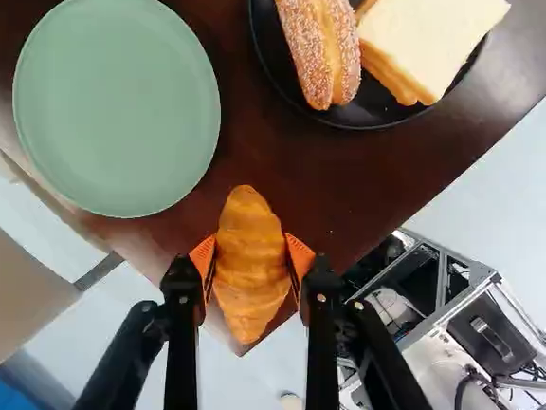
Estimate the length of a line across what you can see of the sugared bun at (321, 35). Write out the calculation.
Actual span: about 6.2 cm
Edges: (288, 46), (356, 24)
Span in the image = sqrt((356 - 288)^2 + (46 - 24)^2) = 71 px
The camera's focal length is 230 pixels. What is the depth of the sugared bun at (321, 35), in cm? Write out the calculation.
Depth = focal length * actual span / span in the image = 230 * 6.2 / 71 = 20.1 cm
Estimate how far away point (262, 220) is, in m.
0.170
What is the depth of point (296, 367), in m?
1.284
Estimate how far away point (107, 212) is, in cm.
29.5
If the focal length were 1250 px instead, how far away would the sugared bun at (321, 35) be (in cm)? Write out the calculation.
Depth = focal length * actual span / span in the image = 1250 * 6.2 / 71 = 109.2 cm
